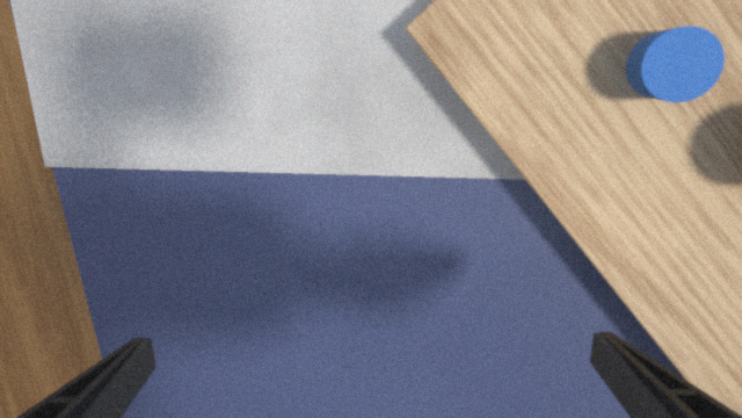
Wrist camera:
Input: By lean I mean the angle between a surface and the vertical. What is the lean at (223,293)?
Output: 90 degrees
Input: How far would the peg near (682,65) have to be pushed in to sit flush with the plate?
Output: 0.6 in
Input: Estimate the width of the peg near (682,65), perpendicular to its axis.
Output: 0.7 in
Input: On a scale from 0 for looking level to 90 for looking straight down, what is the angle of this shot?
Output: 69 degrees
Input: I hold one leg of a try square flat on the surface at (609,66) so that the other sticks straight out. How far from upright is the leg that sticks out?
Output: 0 degrees
